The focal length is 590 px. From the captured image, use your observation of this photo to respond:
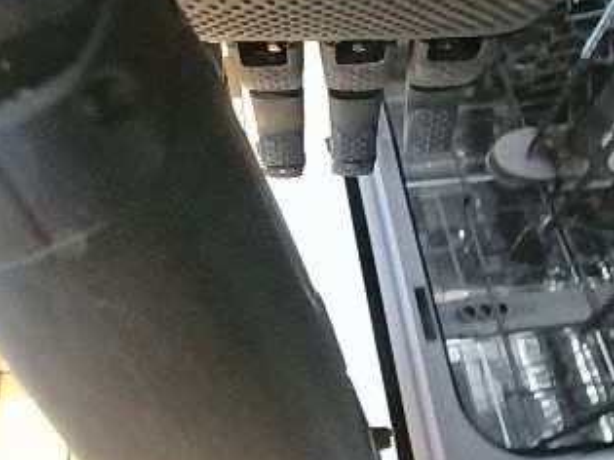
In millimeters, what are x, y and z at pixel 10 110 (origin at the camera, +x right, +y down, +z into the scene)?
(-24, -9, 48)

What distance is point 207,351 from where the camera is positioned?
5.9 centimetres

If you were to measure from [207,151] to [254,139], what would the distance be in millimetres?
90

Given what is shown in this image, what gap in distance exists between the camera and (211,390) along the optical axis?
61mm

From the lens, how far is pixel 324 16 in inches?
3.17

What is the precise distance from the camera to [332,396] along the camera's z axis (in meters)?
0.073

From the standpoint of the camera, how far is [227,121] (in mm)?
61

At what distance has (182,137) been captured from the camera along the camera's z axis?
0.055 m

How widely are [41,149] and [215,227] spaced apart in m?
0.017

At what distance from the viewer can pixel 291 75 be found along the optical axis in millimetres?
135

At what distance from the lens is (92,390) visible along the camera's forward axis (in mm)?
60

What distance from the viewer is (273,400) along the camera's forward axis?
0.215 feet

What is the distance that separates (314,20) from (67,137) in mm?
44

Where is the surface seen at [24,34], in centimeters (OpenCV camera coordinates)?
(-2.3, -1.6, 5.0)

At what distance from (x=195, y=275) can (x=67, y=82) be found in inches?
0.79

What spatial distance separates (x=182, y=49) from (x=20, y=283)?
2.6cm

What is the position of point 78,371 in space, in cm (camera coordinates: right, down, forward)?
(-2.3, 1.4, 5.8)

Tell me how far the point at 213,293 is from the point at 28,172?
0.020 metres
